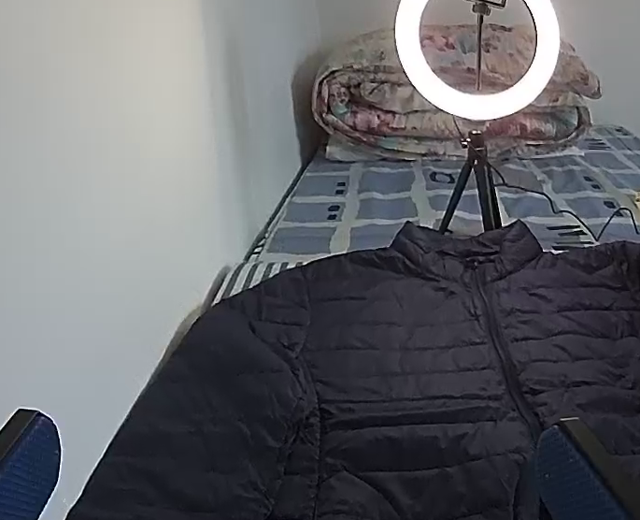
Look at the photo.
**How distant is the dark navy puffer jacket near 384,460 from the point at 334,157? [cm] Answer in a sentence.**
The Euclidean distance from the point at 334,157 to the dark navy puffer jacket near 384,460 measures 107.6 cm.

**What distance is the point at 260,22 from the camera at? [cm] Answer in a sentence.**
Measured from the camera, the point at 260,22 is 111.6 cm away.

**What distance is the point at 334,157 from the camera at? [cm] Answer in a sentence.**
From where the picture was taken, the point at 334,157 is about 147.4 cm away.

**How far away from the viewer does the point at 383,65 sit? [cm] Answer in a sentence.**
Measured from the camera, the point at 383,65 is 135.4 cm away.

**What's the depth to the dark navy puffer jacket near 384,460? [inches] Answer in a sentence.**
The camera is separated from the dark navy puffer jacket near 384,460 by 19.4 in.

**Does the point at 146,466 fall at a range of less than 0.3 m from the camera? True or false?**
False.

